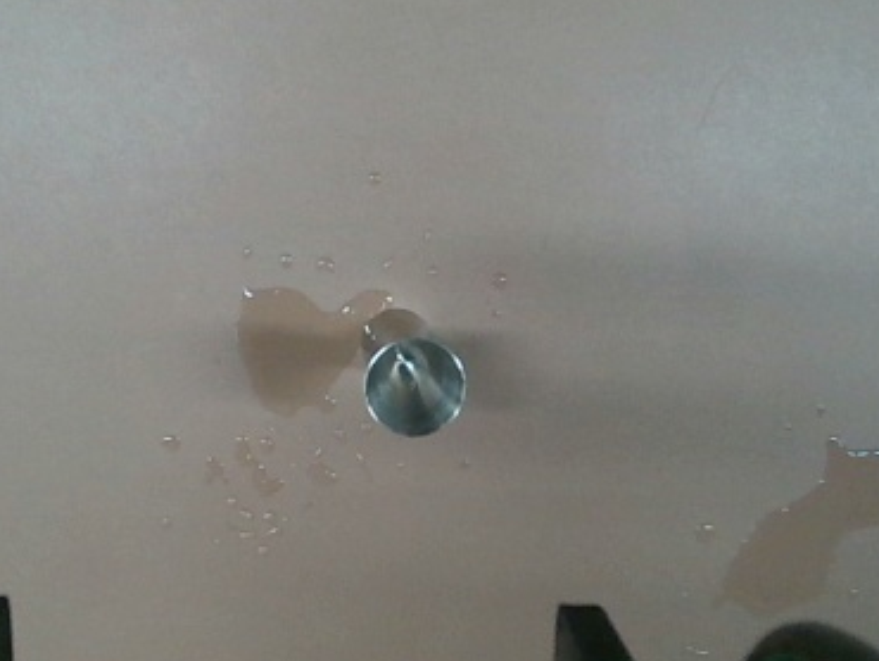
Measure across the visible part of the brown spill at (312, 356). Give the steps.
Actual size ≈ 6.0 cm
Opposite edges: (312, 406), (314, 306)
Apparent size = √((314 - 312)² + (406 - 306)²) = 100 px
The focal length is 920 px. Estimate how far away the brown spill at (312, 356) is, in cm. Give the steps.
Distance from the camera = focal length · actual size / apparent size = 920 · 6.0 / 100 = 55.2 cm
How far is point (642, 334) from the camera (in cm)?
55.5
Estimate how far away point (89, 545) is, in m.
0.560
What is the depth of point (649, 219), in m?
0.545
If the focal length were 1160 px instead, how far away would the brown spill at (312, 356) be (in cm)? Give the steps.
Distance from the camera = focal length · actual size / apparent size = 1160 · 6.0 / 100 = 69.6 cm
